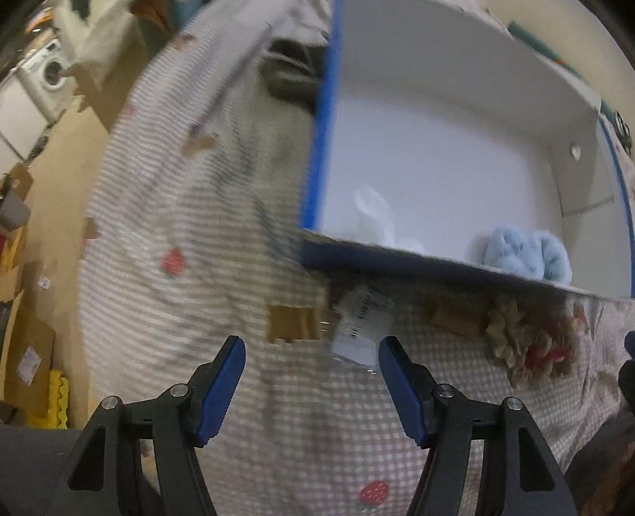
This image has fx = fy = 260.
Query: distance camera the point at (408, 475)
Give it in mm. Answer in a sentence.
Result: I'd say 114 millimetres.
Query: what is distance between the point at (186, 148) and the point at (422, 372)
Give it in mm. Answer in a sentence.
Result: That's roughly 266 millimetres.
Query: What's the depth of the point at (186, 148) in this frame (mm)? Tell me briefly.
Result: Looks like 216 millimetres.
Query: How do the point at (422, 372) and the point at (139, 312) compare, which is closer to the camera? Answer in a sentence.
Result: It's the point at (422, 372).
